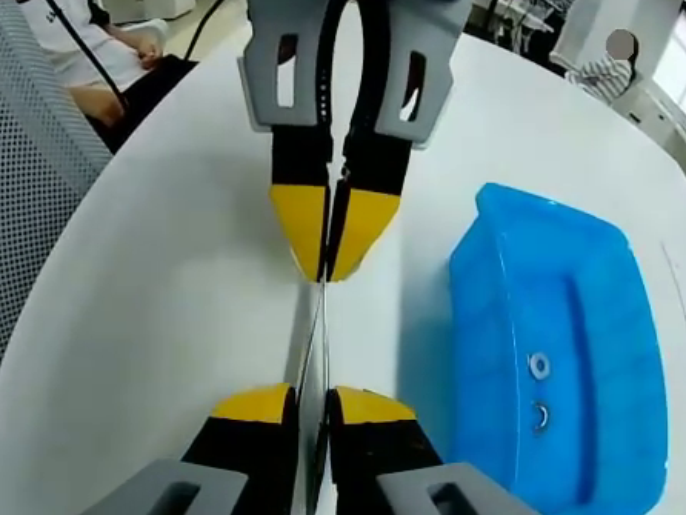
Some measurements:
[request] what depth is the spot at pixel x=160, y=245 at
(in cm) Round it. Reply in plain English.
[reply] Seen from the camera, the spot at pixel x=160, y=245 lies at a depth of 15 cm.
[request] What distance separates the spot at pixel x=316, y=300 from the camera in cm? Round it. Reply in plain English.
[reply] The distance between the lens and the spot at pixel x=316, y=300 is 15 cm.
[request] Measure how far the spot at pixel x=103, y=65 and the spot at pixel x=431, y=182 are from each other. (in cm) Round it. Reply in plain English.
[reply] Between the spot at pixel x=103, y=65 and the spot at pixel x=431, y=182, the distance is 75 cm.
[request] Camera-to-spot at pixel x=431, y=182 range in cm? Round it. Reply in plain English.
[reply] Relative to the camera, the spot at pixel x=431, y=182 sits at a depth of 21 cm.
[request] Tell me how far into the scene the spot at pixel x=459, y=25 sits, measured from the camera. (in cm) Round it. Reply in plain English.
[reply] The picture puts the spot at pixel x=459, y=25 at a depth of 9 cm.
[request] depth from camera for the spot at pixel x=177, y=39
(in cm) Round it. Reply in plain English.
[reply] The range from the camera to the spot at pixel x=177, y=39 is 187 cm.
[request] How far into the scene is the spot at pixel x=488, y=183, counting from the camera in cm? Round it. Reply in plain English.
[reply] The z-distance from the camera to the spot at pixel x=488, y=183 is 14 cm.
